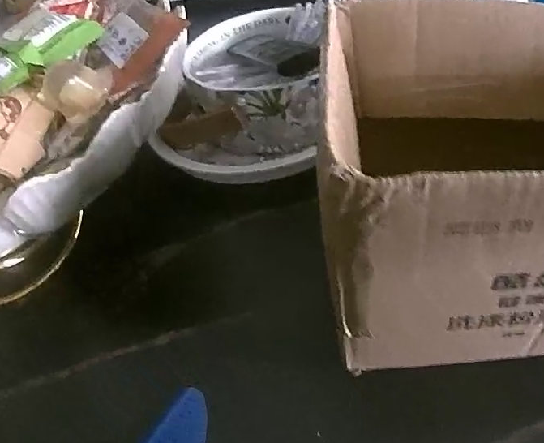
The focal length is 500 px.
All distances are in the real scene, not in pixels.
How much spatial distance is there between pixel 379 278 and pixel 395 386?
0.323 ft

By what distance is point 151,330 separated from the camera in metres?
0.317

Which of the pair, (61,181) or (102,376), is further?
(102,376)

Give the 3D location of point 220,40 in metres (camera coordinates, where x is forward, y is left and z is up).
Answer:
(0.447, 0.054, 0.166)

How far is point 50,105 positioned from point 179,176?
13.7 cm

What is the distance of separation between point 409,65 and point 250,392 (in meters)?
0.207

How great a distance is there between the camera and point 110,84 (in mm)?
312

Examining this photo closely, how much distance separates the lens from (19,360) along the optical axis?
319mm

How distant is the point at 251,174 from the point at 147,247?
0.311 ft

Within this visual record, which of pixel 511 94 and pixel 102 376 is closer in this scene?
pixel 511 94

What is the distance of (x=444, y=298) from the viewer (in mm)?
205

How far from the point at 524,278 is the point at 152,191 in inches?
11.96

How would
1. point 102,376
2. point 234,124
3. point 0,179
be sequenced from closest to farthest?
point 0,179, point 102,376, point 234,124

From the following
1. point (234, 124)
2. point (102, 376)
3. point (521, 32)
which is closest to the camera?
point (521, 32)

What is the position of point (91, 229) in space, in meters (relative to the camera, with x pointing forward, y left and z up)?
(0.392, 0.150, -0.005)

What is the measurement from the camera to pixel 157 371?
296mm

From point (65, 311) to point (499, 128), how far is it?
0.322 m

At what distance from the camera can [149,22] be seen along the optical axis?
1.084ft

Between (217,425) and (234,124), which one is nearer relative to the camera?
(217,425)

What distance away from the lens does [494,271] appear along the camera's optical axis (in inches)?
7.36

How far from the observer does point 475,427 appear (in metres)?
0.236

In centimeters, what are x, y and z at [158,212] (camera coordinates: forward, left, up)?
(39.0, 9.1, 0.8)

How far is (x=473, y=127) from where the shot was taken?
0.935 ft
